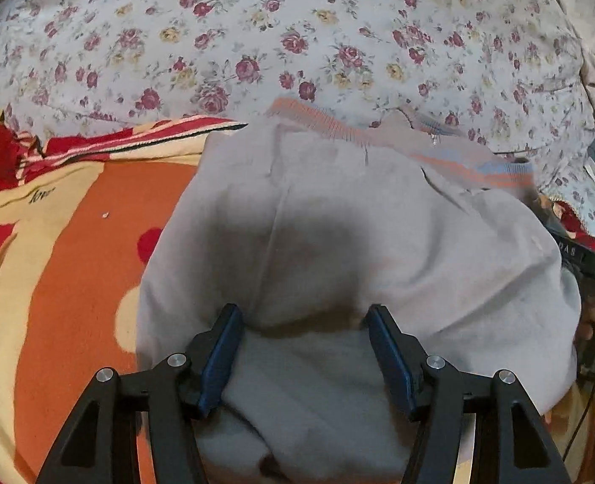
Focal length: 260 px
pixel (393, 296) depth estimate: 122 millimeters.
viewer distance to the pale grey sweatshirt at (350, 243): 131 millimeters.
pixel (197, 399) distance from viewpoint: 62 millimeters.
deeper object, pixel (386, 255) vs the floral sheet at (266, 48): The floral sheet at (266, 48).
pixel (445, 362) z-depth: 70 millimeters.
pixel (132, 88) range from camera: 211 millimeters.
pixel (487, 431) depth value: 46 millimeters.
